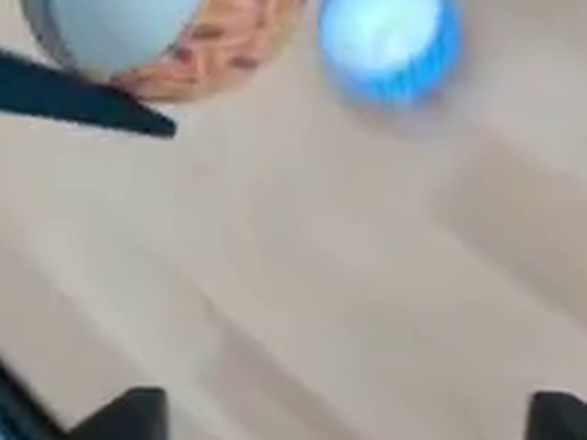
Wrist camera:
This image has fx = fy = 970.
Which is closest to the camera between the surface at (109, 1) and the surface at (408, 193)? surface at (109, 1)
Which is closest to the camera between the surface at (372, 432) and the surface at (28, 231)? surface at (372, 432)
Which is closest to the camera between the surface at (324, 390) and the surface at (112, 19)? surface at (112, 19)
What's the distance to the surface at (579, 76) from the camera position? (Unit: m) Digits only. 0.427
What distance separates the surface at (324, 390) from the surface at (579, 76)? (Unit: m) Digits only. 0.176
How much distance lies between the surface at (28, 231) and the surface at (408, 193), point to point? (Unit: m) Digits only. 0.208
